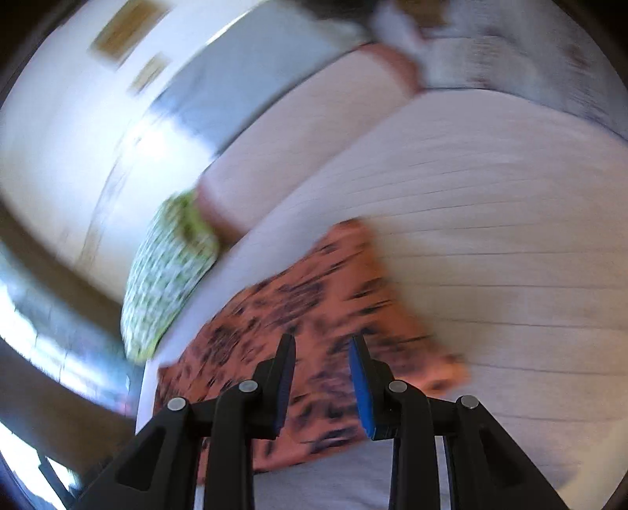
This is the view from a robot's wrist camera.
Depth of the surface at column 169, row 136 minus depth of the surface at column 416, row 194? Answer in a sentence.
Measured from the camera, the surface at column 169, row 136 sits behind the surface at column 416, row 194 by 38.3 centimetres.
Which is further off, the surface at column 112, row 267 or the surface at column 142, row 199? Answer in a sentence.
In this photo, of the surface at column 112, row 267 and the surface at column 142, row 199, the more distant one is the surface at column 112, row 267.
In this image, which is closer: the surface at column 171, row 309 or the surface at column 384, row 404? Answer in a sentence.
Looking at the surface at column 171, row 309 and the surface at column 384, row 404, what sits nearer the lens is the surface at column 384, row 404.
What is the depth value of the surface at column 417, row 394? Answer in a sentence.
Looking through the camera, the surface at column 417, row 394 is about 7.0 centimetres away.
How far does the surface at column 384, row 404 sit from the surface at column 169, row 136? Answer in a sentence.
distance from the surface at column 169, row 136 to the surface at column 384, row 404 is roughly 99.3 centimetres
